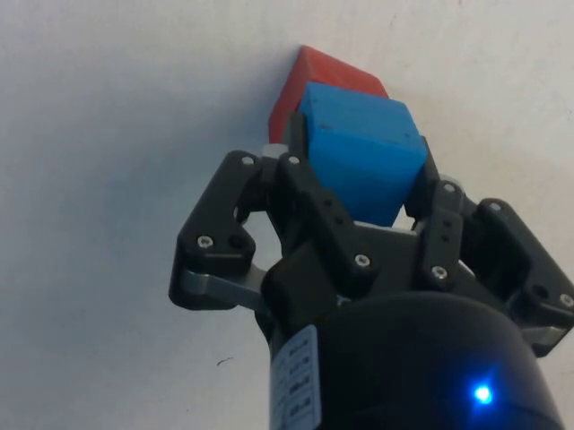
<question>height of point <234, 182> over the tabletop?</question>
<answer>145 millimeters</answer>
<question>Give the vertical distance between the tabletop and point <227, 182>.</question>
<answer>145 millimeters</answer>
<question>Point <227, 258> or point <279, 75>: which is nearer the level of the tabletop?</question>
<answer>point <279, 75></answer>
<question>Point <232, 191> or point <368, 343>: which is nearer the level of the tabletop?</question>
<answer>point <232, 191></answer>
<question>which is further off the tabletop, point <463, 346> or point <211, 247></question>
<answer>point <463, 346></answer>
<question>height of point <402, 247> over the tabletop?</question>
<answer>177 millimeters</answer>
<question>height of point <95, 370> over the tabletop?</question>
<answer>0 millimeters</answer>
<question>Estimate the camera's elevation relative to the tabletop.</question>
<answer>301 millimeters</answer>
